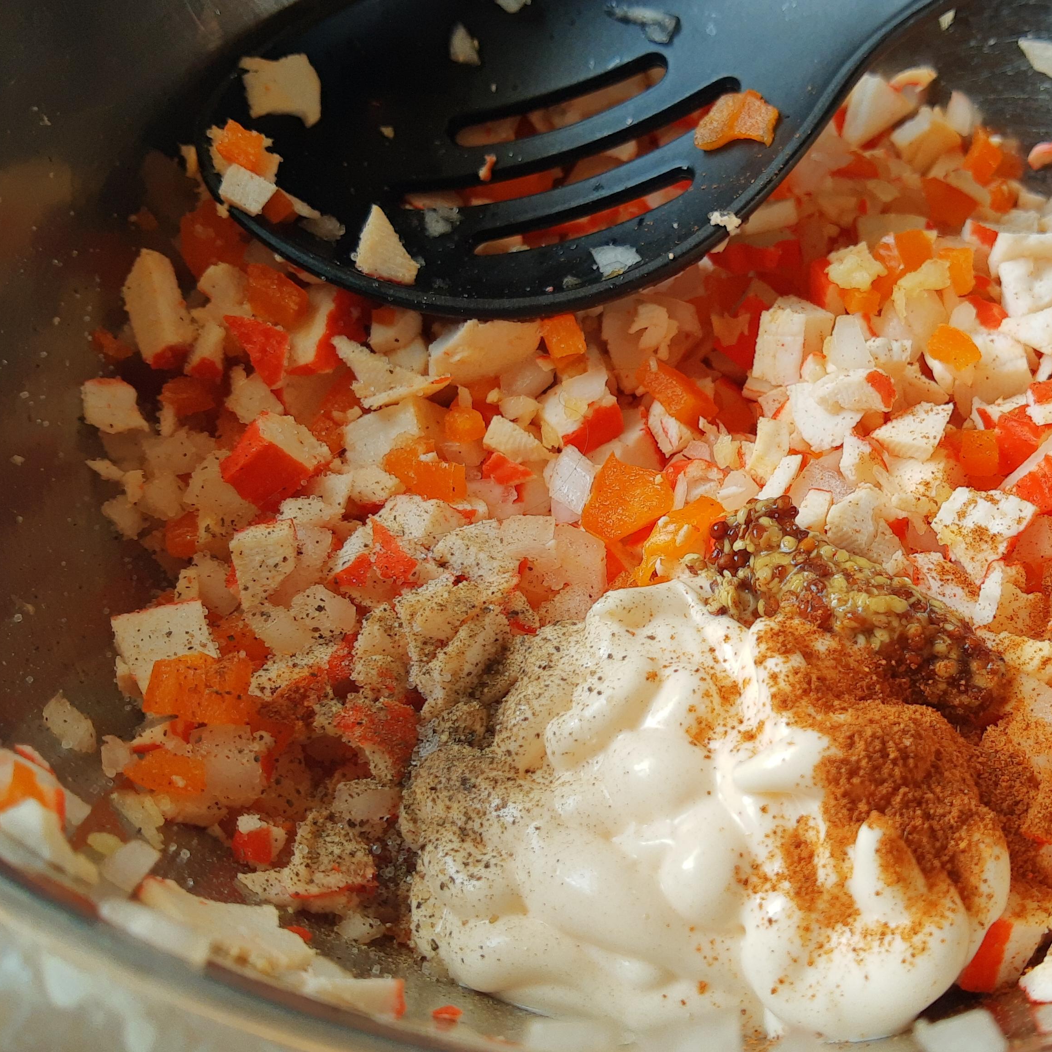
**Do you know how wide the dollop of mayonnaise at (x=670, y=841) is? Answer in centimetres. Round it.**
About 6 centimetres.

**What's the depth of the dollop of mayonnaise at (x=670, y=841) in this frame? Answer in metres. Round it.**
Approximately 0.14 metres.

